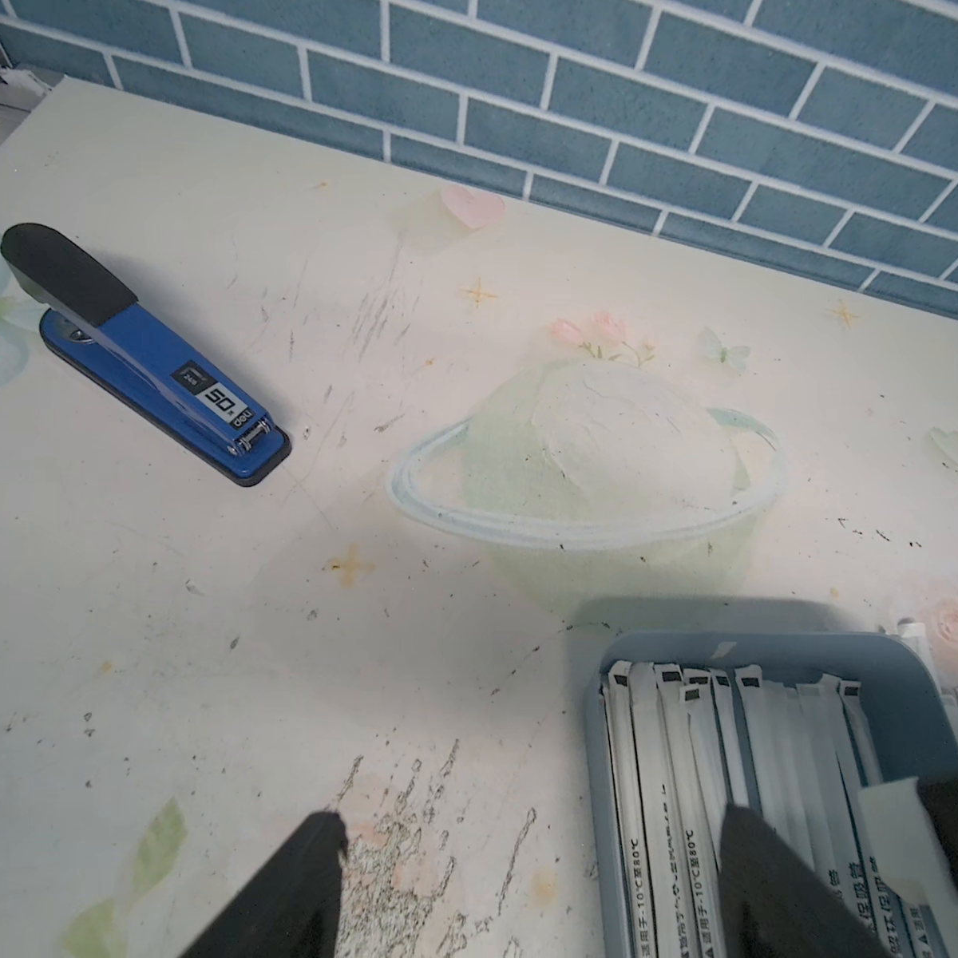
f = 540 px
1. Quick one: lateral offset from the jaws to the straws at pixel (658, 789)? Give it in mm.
right: 62
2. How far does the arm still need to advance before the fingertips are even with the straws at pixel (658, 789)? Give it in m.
0.109
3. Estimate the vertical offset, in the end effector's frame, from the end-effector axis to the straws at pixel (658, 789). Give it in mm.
down: 136
